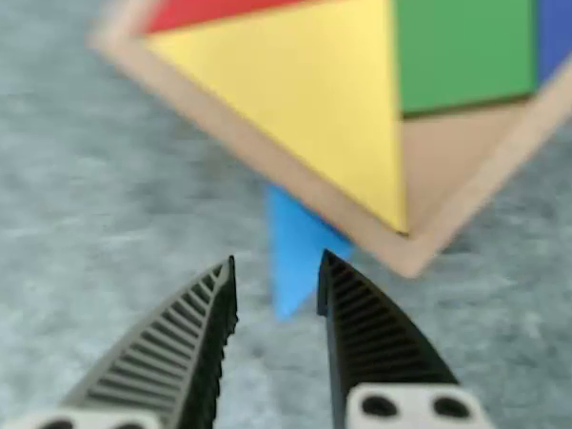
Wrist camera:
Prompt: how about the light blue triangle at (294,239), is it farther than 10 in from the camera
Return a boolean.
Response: False

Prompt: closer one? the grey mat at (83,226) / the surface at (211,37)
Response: The surface at (211,37)

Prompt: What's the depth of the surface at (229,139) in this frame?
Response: Approx. 13.2 cm

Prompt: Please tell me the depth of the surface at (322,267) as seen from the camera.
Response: Approx. 12.3 cm

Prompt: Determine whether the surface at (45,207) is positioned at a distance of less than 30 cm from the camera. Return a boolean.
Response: True

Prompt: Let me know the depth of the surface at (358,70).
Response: Approx. 12.2 cm

